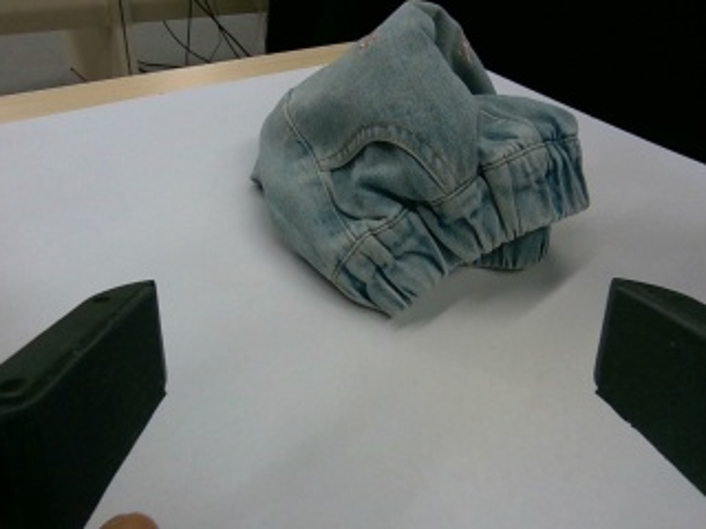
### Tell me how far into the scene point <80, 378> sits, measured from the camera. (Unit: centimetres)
Maybe 6 centimetres.

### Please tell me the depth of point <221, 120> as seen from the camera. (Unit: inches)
17 inches or so.

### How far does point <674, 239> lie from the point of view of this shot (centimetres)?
38 centimetres from the camera.

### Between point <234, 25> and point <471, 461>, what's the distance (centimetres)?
Approximately 224 centimetres.

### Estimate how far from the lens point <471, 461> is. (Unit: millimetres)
About 219 millimetres from the camera.

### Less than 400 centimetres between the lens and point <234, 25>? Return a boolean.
True

